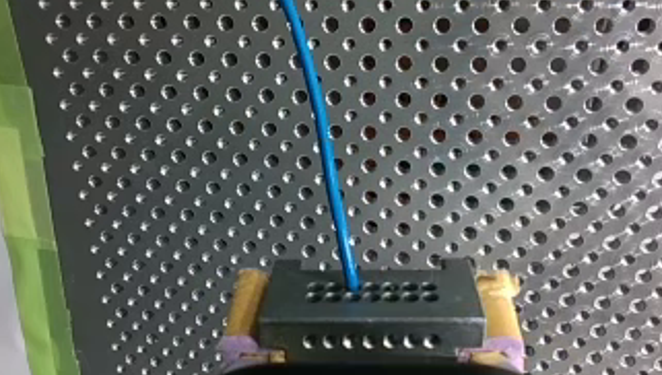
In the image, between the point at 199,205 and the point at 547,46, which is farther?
the point at 199,205

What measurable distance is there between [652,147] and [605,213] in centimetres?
4.4

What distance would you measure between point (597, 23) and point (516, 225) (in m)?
0.118

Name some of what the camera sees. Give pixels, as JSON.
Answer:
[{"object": "black perforated connector", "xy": [370, 318]}, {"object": "blue cable", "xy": [324, 134]}]

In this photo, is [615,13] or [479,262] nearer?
[615,13]

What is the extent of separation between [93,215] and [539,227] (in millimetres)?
286

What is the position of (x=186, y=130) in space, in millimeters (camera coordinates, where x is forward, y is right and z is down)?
(384, -87, -34)

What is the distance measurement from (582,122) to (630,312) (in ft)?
0.402

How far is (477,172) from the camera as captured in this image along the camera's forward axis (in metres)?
0.354

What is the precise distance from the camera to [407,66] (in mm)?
343

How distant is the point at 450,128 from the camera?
0.346 m

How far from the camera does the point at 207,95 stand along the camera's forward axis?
37.5 cm

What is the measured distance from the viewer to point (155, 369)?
18.25 inches

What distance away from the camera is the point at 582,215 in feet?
1.135

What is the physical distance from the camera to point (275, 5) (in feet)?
1.122

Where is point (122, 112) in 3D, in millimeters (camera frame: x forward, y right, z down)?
(389, -126, -46)

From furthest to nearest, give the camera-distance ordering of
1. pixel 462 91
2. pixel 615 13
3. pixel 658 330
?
pixel 658 330
pixel 462 91
pixel 615 13

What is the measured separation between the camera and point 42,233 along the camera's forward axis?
1.439 ft
